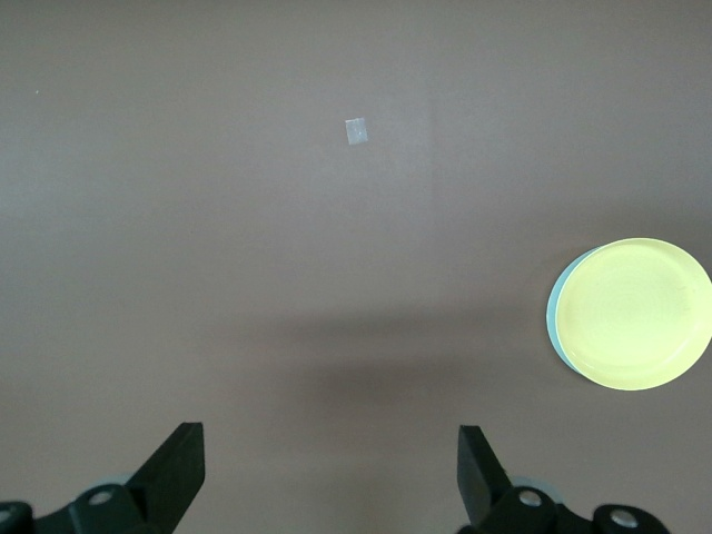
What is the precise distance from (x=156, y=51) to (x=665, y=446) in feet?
2.719

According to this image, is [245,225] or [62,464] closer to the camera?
[245,225]

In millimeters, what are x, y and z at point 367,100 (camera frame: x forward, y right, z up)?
(523, 10, 208)

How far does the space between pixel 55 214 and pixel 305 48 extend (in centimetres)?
39.5

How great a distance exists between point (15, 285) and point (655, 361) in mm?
855

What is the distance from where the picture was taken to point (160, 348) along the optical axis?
0.590m

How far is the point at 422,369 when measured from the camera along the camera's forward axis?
0.570 metres

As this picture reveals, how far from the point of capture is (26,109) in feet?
1.806

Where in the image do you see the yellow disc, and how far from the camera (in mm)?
(635, 314), 531 mm

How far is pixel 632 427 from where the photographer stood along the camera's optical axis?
565 mm

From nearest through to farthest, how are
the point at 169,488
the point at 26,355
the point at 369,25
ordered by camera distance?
the point at 169,488
the point at 369,25
the point at 26,355

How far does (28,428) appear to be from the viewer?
0.620 m

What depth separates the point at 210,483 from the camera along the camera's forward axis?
0.614 meters

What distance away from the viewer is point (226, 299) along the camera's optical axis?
0.573m

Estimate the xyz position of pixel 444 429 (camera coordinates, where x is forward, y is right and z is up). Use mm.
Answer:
(579, 114, -213)

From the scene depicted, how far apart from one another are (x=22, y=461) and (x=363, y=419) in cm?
50.6

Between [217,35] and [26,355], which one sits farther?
[26,355]

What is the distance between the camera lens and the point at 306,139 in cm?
53.5
